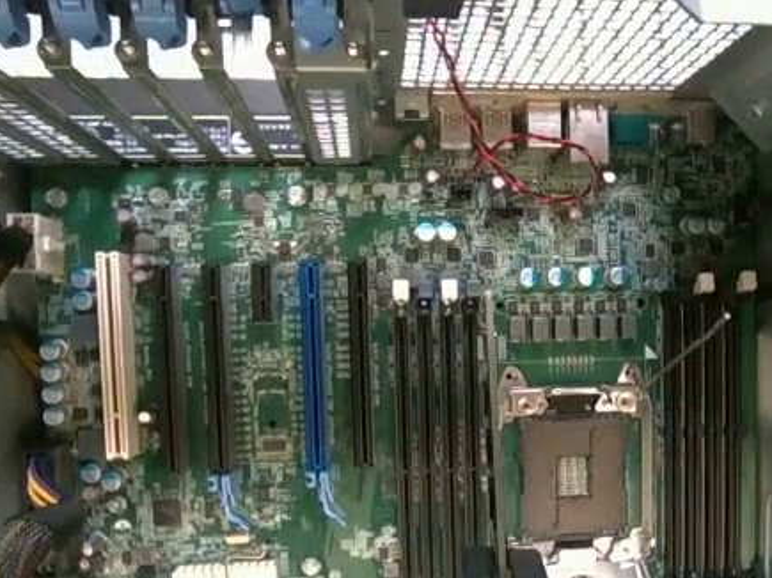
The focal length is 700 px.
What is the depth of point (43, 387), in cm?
29.9
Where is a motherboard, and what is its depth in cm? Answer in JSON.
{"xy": [327, 380], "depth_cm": 31.1}
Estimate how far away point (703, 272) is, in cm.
32.6
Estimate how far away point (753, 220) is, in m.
0.331
